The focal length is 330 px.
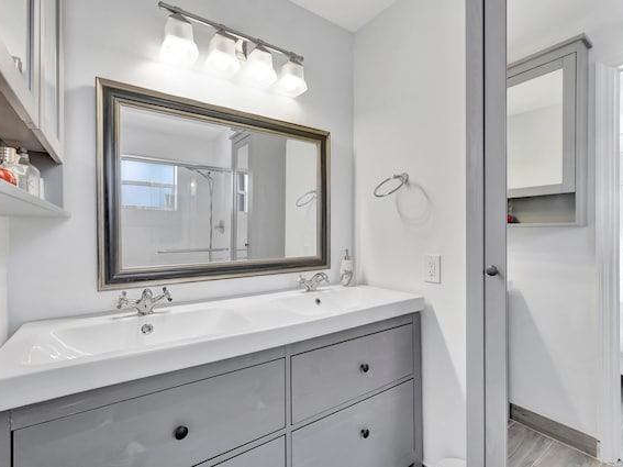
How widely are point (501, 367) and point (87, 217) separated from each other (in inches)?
63.2

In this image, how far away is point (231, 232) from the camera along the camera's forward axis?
5.14 ft

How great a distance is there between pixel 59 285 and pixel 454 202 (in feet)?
5.36

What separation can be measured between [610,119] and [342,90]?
1.37 meters

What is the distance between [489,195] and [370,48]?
124cm

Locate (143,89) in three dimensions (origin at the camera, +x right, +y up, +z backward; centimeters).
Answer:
(-69, 59, -132)

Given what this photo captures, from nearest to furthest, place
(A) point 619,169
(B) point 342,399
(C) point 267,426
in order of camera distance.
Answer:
(A) point 619,169, (C) point 267,426, (B) point 342,399

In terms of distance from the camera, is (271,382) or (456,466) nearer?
(271,382)

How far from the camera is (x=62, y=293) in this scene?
1.17 metres

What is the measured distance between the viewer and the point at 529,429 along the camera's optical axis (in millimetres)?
1078

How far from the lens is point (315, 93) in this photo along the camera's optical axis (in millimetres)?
1874

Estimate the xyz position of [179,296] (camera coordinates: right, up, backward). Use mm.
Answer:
(-577, -274, -1410)

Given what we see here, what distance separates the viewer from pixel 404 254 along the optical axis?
1707mm

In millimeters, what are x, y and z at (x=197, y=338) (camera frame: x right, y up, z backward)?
(-333, -307, -941)

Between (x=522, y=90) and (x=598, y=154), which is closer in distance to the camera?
(x=598, y=154)

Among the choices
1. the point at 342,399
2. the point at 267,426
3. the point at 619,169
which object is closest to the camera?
the point at 619,169

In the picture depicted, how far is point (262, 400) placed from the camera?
1.07m

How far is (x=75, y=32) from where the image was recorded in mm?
1197

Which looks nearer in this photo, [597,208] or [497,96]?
[597,208]

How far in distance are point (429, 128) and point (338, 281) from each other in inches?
38.1

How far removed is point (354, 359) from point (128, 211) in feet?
3.59

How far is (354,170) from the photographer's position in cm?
203

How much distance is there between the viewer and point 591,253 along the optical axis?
92 centimetres
